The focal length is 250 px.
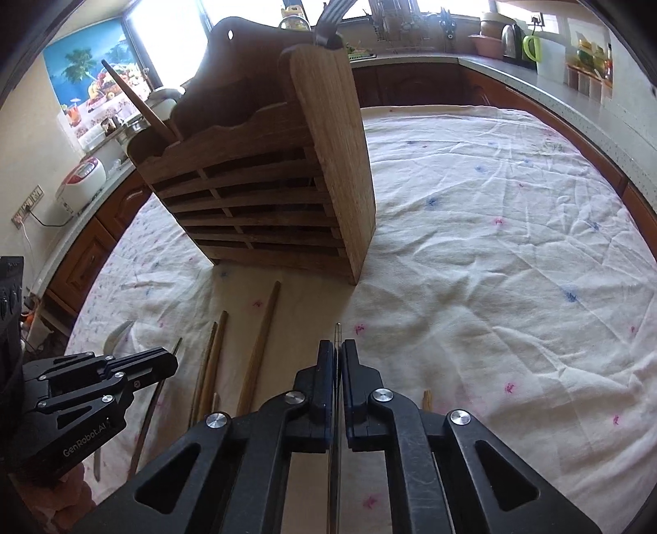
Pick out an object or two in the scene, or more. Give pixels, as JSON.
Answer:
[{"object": "rice cooker", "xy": [82, 180]}, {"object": "fork", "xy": [332, 16]}]

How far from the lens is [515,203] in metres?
0.169

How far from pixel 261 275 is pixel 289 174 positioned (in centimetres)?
10.0

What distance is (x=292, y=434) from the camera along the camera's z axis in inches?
2.58

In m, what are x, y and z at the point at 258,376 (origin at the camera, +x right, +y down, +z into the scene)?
(-0.045, 0.057, 0.141)

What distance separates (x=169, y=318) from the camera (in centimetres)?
18.9

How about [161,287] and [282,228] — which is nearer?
[282,228]

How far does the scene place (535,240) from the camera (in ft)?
0.471

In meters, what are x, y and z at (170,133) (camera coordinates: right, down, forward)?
(-0.122, -0.111, 0.135)

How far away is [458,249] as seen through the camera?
0.518 ft

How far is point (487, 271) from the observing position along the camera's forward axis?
14.2cm

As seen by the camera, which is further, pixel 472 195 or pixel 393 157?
pixel 393 157

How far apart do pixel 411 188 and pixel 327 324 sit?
143 mm

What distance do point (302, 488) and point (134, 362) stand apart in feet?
0.421

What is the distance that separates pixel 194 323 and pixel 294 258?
9.8 centimetres

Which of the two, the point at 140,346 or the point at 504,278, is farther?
the point at 140,346

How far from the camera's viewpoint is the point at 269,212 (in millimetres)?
134

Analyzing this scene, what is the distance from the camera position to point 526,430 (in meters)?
0.083
